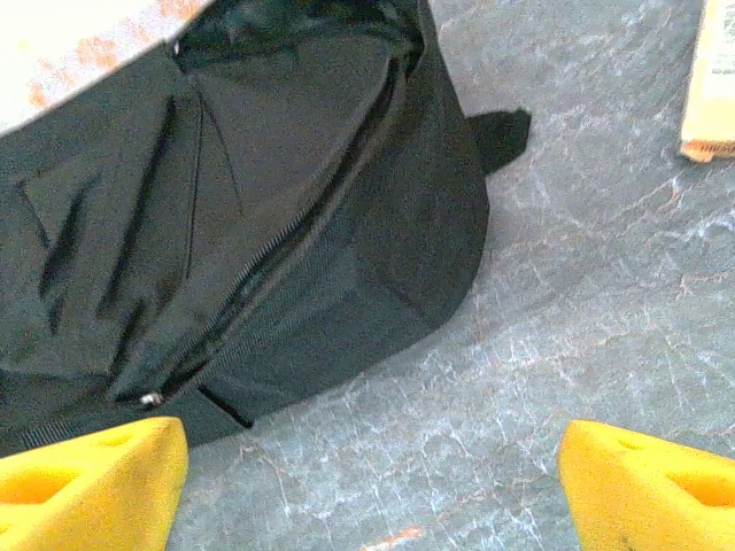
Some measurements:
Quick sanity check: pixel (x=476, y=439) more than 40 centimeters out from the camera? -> no
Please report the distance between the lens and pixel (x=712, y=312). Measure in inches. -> approximately 8.7 inches
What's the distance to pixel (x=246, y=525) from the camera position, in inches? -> approximately 11.5 inches
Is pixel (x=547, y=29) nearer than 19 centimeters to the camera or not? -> no
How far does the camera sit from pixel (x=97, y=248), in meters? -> approximately 0.263 meters
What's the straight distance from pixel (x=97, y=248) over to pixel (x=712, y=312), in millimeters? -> approximately 335 millimeters
